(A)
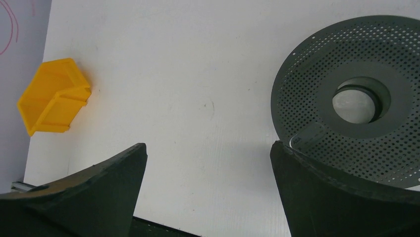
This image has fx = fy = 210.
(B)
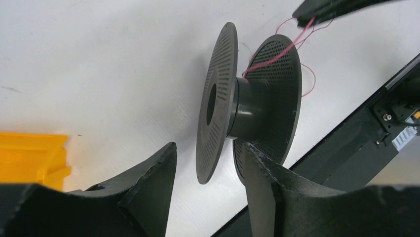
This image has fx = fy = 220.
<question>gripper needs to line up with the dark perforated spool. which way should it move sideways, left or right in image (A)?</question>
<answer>right</answer>
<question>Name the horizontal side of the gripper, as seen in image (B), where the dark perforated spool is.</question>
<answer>right</answer>
